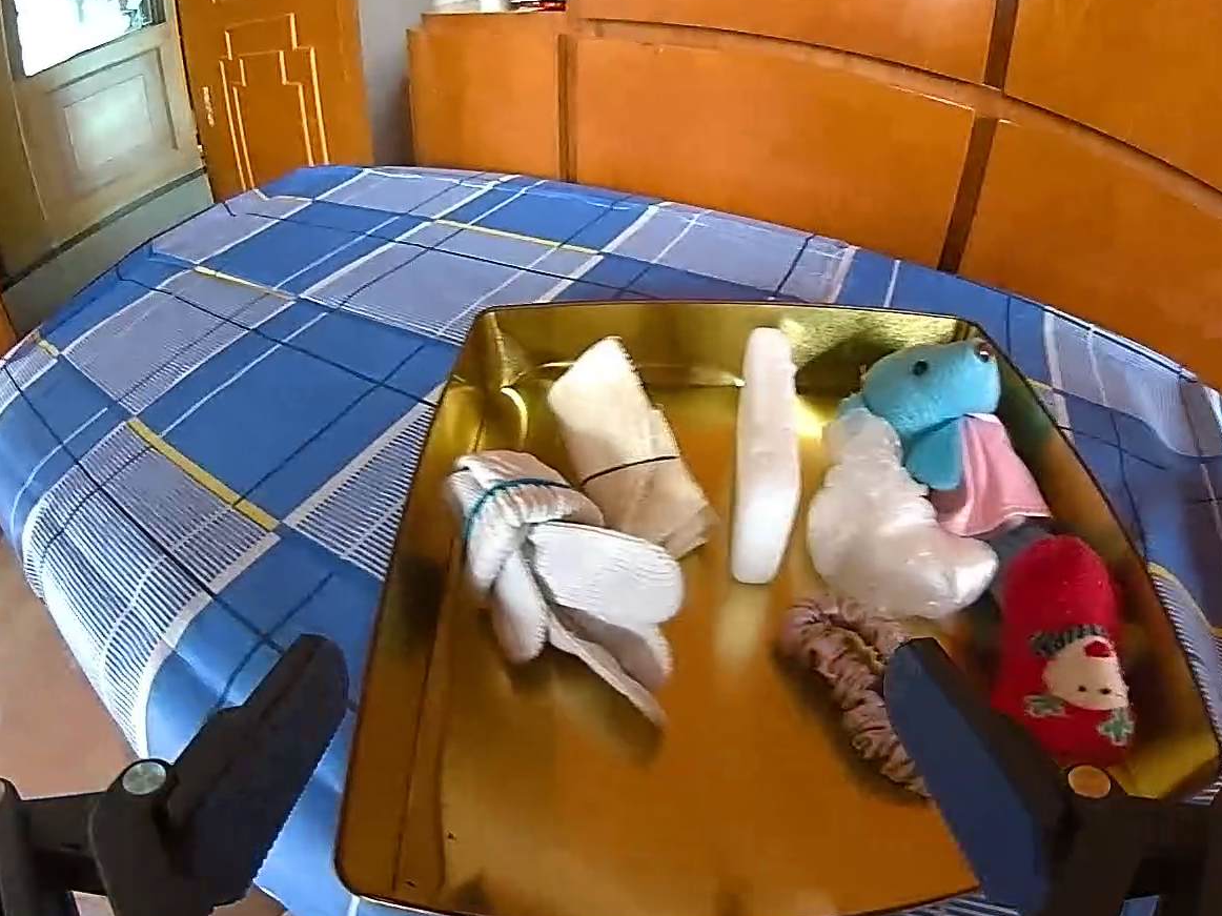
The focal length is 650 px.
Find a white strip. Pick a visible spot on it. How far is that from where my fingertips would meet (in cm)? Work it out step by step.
Where the fingertips would meet: pixel (614, 617), depth ~ 13.1 cm
White strip: pixel (769, 473), depth ~ 22.9 cm
Ahead = object depth - fingertip depth = 22.9 - 13.1 = 9.8 cm
Right of the fingertips ~ 5.6 cm
Down from the fingertips ~ -2.6 cm
Total distance = sqrt(ahead**2 + right**2 + down**2) = sqrt(9.8**2 + 5.6**2 + (-2.6)**2) = 11.6 cm
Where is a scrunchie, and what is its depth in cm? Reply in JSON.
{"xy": [853, 663], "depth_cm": 20.8}
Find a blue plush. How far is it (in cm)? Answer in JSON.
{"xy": [932, 400], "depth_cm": 26.3}
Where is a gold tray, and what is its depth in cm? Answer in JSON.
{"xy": [516, 820], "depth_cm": 18.3}
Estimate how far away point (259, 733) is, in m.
0.075
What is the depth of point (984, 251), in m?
0.477
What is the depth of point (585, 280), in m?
0.452
